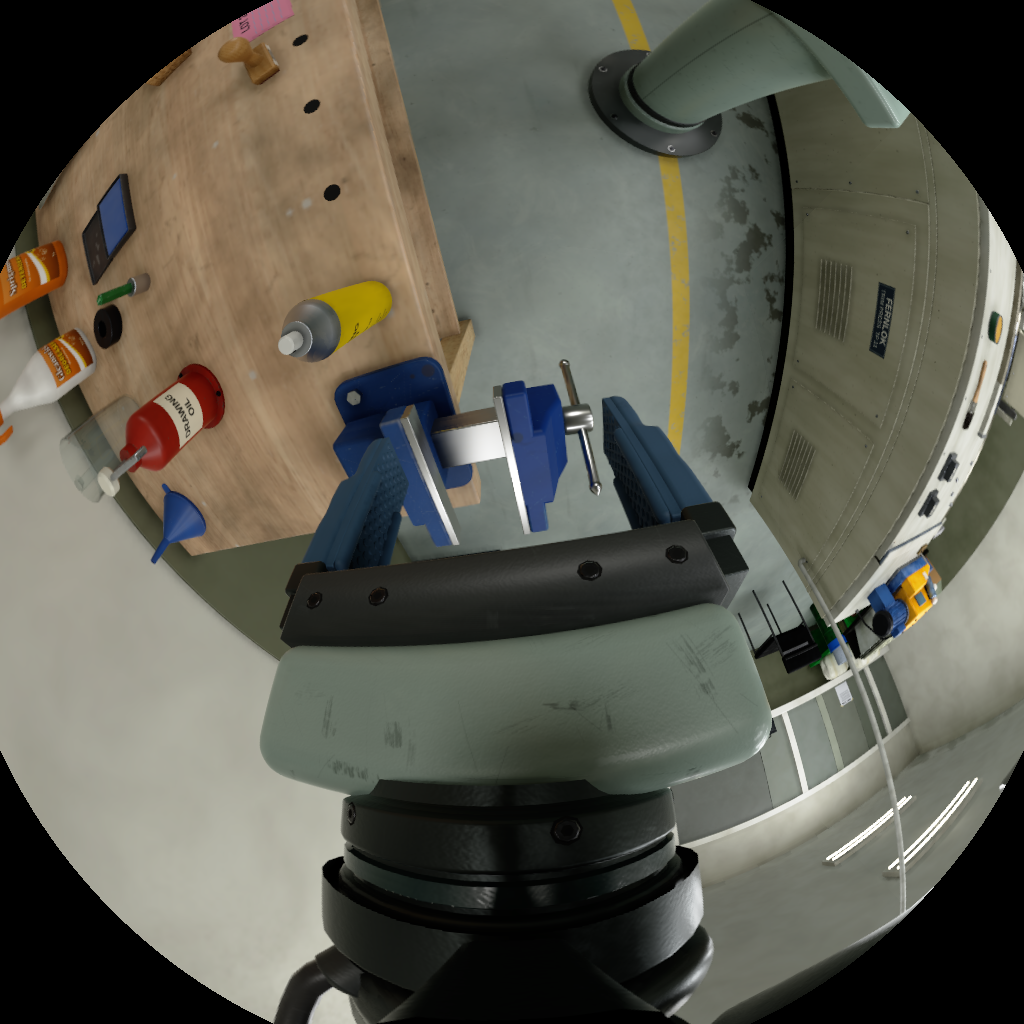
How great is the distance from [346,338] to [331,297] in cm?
3.3

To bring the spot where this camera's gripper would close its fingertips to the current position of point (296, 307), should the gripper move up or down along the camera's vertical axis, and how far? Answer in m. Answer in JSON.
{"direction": "up", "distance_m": 0.099}

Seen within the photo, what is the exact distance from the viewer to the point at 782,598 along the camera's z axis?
2.633 metres

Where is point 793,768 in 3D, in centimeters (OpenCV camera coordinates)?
(339.1, 309.0, 222.9)

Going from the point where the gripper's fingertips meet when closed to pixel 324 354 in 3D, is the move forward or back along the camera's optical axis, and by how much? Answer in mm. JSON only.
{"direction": "forward", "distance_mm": 34}

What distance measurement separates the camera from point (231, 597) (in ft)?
2.075

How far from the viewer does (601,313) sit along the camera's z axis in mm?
1042

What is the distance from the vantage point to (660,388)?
1.241m

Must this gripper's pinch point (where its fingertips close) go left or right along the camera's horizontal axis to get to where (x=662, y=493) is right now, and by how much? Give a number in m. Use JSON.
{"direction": "right", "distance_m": 0.048}

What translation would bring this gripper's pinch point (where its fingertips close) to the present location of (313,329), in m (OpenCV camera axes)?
(-0.116, -0.081, 0.013)

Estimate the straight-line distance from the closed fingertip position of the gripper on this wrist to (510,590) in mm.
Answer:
100

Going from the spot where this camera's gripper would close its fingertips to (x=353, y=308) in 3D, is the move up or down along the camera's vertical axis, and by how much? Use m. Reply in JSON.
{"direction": "up", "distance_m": 0.115}

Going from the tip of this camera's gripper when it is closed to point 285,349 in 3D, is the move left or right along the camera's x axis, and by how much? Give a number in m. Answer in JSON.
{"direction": "left", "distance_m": 0.127}

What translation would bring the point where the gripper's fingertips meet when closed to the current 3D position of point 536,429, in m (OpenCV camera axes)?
(0.025, -0.031, 0.105)

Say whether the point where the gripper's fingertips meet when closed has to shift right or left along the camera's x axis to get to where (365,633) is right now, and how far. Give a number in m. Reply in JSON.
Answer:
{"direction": "left", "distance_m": 0.022}

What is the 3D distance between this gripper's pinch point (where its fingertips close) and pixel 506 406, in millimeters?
98

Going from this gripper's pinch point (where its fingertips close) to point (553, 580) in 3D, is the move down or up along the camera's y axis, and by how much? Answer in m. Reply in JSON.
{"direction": "down", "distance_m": 0.044}

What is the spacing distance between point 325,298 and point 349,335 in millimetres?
35

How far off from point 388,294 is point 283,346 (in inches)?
6.20

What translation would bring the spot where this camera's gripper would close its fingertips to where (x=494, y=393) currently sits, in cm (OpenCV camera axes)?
(-0.6, -5.5, 8.7)
